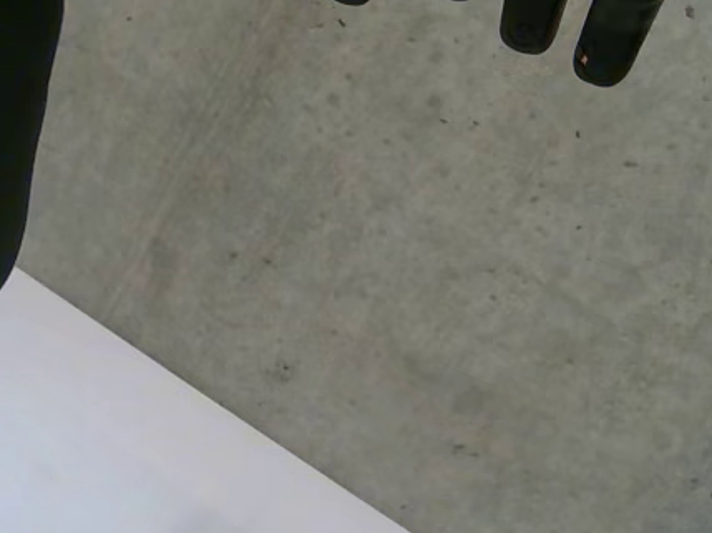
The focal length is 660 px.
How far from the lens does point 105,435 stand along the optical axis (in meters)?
0.569

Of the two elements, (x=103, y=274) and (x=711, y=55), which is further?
(x=103, y=274)

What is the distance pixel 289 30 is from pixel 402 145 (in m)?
0.171

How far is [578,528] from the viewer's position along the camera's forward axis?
0.697m

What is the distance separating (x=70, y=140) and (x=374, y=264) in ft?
1.230

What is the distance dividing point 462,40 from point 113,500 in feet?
1.716

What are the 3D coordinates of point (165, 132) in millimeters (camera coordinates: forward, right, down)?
(709, -212, -149)

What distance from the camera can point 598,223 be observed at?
655mm

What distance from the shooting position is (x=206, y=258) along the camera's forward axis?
2.362 feet

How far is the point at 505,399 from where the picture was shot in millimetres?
691

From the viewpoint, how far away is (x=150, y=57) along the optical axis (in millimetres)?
701

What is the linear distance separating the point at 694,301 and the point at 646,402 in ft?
0.365

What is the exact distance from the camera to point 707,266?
25.40 inches

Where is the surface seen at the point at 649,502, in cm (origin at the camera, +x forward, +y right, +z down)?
(68.3, 29.5, 23.7)

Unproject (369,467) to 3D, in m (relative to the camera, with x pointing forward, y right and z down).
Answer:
(0.722, 0.014, 0.216)

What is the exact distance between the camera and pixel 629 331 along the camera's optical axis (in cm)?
66.4

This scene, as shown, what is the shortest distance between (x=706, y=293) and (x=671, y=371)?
0.084 meters

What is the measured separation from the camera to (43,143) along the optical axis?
2.402 feet

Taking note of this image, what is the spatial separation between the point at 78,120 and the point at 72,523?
45.0 cm
